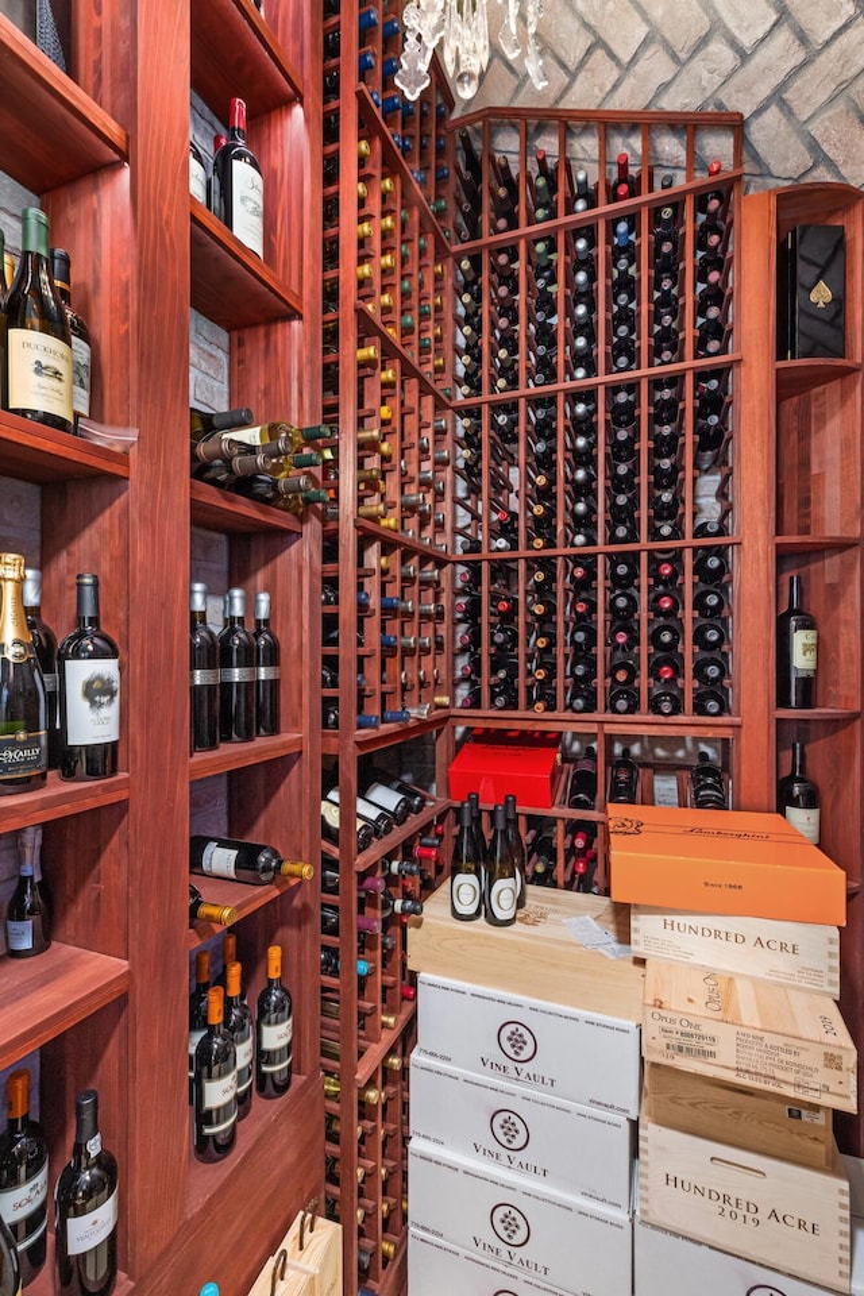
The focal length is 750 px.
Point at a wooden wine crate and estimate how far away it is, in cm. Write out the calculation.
Pixel: (535, 952)
Edge pixels: (411, 933), (643, 971)
Apparent size = √((643 - 411)² + (971 - 933)²) = 235 px
Physical size ≈ 53.7 cm
Depth = focal length · physical size / apparent size = 750 · 53.7 / 235 = 171.4 cm
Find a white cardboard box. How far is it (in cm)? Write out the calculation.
Pixel: (531, 1042)
Edge pixels: (417, 1007), (639, 1077)
Apparent size = √((639 - 417)² + (1077 - 1007)²) = 233 px
Physical size ≈ 51.1 cm
Depth = focal length · physical size / apparent size = 750 · 51.1 / 233 = 164.5 cm
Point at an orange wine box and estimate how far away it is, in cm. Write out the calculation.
Pixel: (722, 866)
Edge pixels: (609, 844), (844, 887)
Apparent size = √((844 - 609)² + (887 - 844)²) = 239 px
Physical size ≈ 48.8 cm
Depth = focal length · physical size / apparent size = 750 · 48.8 / 239 = 153.1 cm
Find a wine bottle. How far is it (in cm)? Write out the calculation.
Pixel: (89, 691)
Edge pixels: (87, 573), (89, 778)
Apparent size = √((89 - 87)² + (778 - 573)²) = 205 px
Physical size ≈ 26.9 cm
Depth = focal length · physical size / apparent size = 750 · 26.9 / 205 = 98.4 cm
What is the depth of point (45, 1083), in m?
1.09
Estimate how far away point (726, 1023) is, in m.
1.39
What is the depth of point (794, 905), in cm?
146.4
